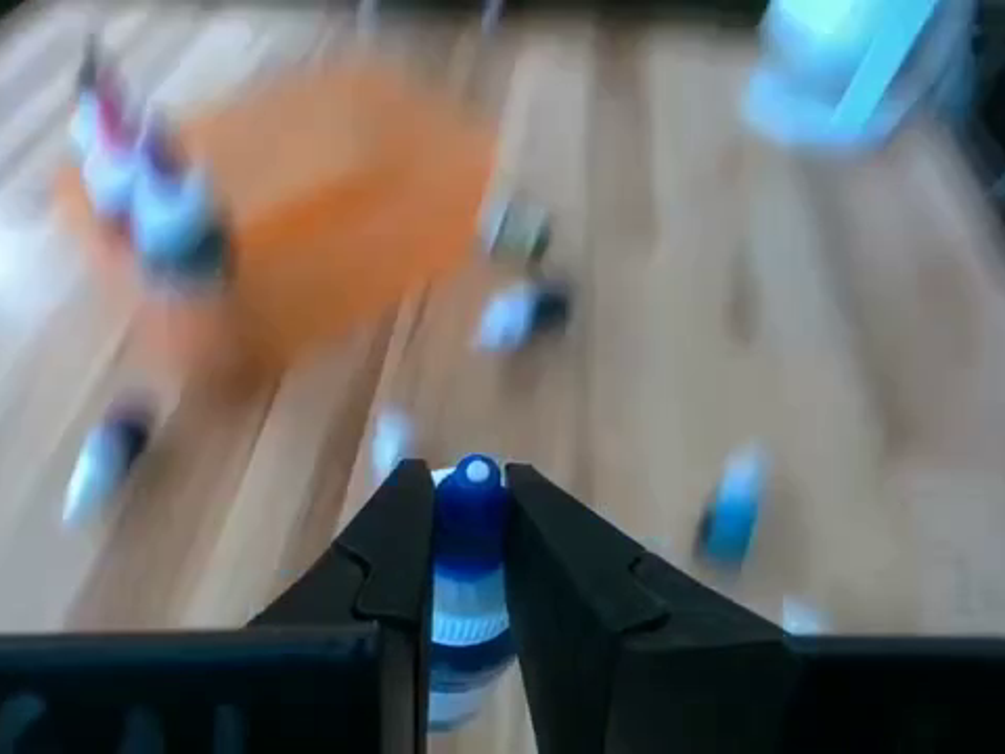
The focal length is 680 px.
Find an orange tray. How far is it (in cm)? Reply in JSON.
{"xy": [346, 156], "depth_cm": 44.3}
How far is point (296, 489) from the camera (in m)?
0.28
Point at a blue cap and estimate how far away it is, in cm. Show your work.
Position in the image: (472, 495)
Edges: (468, 579), (474, 456)
Size in the image = √((474 - 468)² + (579 - 456)²) = 123 px
True size ≈ 1.9 cm
Distance from the camera = focal length × true size / size in the image = 680 × 1.9 / 123 = 10.5 cm
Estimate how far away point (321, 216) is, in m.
0.40
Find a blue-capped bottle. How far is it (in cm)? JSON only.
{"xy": [472, 656], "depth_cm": 11.2}
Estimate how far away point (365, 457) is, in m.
0.29
